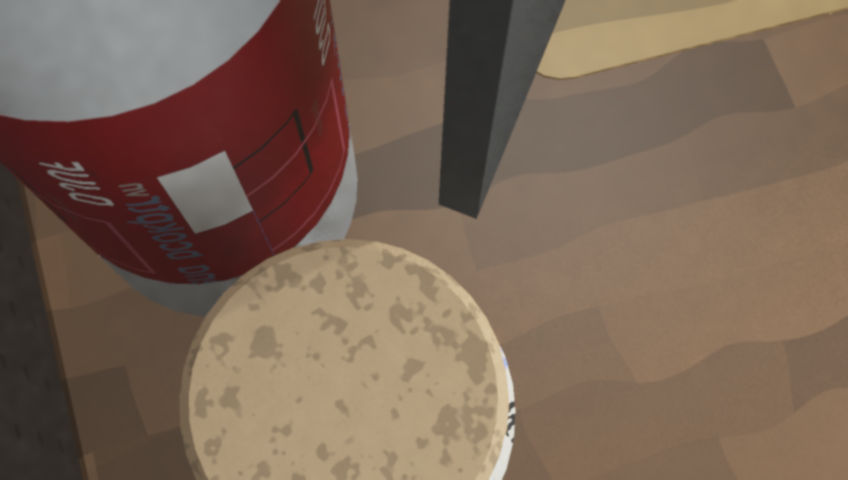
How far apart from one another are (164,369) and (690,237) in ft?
0.49

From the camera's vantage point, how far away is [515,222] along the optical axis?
1.095ft

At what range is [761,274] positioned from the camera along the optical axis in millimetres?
330

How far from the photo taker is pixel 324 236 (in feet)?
1.01

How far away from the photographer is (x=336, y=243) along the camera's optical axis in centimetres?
20.9

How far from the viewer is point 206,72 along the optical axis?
0.600ft

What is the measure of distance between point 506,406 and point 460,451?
0.01 metres

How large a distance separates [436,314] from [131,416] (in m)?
0.14

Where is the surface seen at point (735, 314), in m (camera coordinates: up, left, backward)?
(-0.020, -0.086, -0.327)

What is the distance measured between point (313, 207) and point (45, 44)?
4.98 inches

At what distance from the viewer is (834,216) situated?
1.097 ft

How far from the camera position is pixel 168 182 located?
0.21 m

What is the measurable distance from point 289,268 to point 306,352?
1.5cm

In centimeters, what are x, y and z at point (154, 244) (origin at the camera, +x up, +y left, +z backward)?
(-0.1, 5.7, -25.2)

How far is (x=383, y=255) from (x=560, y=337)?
128 millimetres

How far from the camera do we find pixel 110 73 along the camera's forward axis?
169mm

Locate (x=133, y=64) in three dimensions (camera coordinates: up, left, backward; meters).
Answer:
(0.025, 0.041, -0.168)

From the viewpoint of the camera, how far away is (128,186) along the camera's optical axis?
0.21 meters
